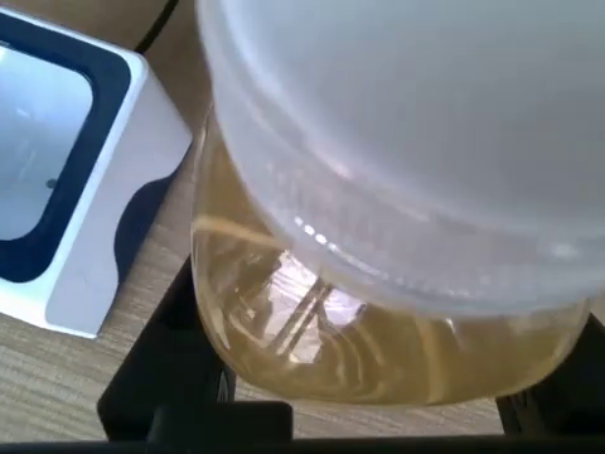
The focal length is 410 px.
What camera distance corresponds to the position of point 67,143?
0.141 metres

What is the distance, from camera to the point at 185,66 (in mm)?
219

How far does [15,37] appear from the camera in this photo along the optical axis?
0.480 ft

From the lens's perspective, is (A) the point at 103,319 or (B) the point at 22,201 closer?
(B) the point at 22,201

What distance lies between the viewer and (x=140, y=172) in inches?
6.27

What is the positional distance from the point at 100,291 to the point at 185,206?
0.189ft

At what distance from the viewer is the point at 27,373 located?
0.576 ft

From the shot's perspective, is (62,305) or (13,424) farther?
(13,424)

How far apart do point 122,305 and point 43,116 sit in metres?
0.085

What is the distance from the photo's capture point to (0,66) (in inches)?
5.77

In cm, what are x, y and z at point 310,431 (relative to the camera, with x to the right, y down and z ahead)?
(0.3, 8.7, 17.4)

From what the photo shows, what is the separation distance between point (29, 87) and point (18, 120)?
12mm

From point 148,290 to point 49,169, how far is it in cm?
6.9

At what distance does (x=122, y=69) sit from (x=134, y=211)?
0.053 metres

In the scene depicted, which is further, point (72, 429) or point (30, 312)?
point (72, 429)

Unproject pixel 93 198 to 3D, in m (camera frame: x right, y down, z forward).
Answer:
(-0.069, -0.009, 0.137)

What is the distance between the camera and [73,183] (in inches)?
5.41

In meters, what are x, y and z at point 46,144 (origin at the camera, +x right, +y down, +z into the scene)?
(-0.088, -0.028, 0.141)

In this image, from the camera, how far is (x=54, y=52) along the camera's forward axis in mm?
144

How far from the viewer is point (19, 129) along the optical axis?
0.143 m
